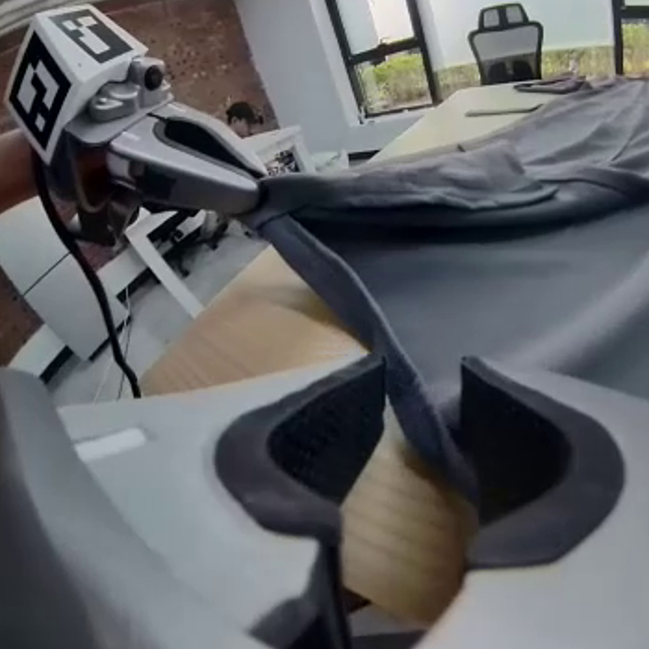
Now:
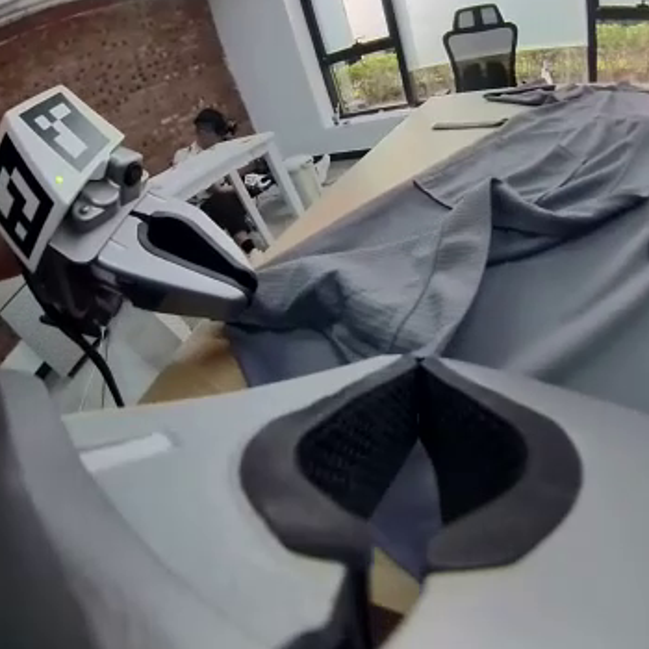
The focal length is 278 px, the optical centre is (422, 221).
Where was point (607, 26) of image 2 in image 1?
[633, 26]
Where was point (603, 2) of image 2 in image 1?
[628, 1]
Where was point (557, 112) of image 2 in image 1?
[592, 97]
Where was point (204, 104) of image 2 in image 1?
[232, 102]
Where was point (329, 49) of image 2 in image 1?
[354, 49]
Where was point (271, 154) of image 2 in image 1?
[298, 148]
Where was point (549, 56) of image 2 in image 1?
[575, 56]
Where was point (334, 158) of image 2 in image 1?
[359, 156]
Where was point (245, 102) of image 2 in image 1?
[272, 101]
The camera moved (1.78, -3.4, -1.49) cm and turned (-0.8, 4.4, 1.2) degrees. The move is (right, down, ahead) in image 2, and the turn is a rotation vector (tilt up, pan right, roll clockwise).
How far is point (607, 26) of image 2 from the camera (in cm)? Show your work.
In image 1: (633, 26)
Lens distortion: too large to triangulate
Depth by eye ≈ 176.6 cm
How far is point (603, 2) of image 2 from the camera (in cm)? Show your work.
In image 1: (628, 1)
Lens distortion: too large to triangulate
Depth by eye ≈ 165.2 cm
